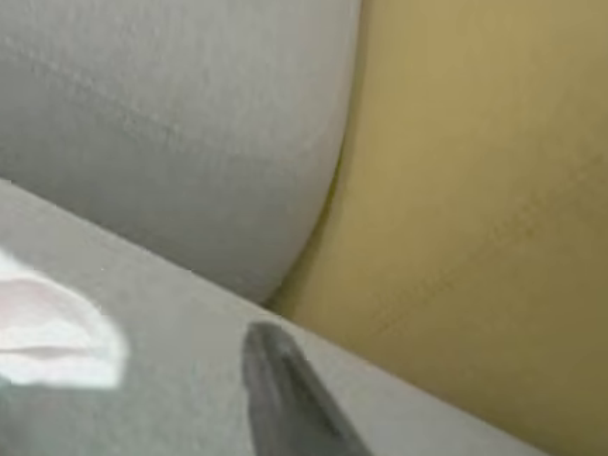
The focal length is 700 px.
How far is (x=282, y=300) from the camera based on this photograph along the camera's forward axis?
47.4 centimetres

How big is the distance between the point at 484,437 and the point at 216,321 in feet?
0.429

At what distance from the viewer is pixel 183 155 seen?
383mm

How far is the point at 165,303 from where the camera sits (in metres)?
0.255

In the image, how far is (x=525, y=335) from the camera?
0.385 m

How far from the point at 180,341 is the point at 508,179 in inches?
7.51

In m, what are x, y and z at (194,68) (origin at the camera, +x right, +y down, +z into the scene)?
(-0.060, -0.088, 0.389)

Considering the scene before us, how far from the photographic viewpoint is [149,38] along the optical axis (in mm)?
380

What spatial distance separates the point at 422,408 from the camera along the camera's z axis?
30.9cm

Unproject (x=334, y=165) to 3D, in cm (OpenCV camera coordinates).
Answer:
(1.6, -3.8, 45.1)

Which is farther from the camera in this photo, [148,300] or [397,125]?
[397,125]

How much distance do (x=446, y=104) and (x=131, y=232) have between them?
7.41 inches

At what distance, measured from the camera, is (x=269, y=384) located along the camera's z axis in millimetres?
98

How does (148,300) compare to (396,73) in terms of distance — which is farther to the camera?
(396,73)

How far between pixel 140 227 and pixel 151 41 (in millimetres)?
102

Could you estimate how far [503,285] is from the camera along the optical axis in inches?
14.82

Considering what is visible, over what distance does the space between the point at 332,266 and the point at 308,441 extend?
1.197 feet

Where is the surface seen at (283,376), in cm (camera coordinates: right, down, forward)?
(-0.3, 2.1, 9.9)

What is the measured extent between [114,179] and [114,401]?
19.1cm

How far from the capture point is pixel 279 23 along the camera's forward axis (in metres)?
0.446
